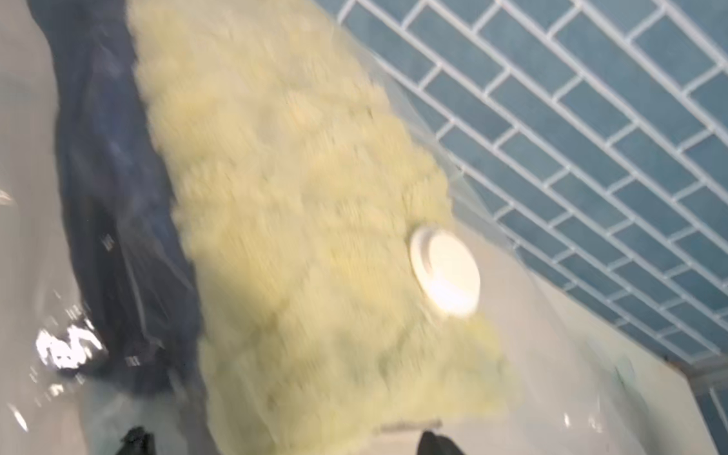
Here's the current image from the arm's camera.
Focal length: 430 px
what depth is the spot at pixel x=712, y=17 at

~0.462 m.

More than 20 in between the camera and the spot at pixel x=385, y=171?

No.

